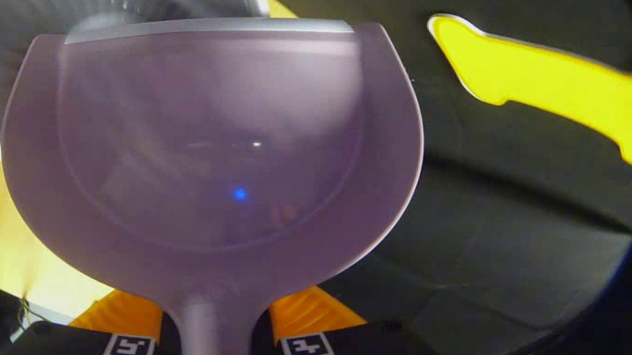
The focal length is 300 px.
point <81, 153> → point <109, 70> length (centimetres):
5.1
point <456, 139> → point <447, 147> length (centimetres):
4.4
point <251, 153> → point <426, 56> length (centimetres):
24.4
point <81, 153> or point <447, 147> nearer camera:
point <81, 153>
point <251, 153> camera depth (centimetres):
14.5
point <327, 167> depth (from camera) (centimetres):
15.5
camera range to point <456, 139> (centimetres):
45.0
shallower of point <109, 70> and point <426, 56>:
point <109, 70>
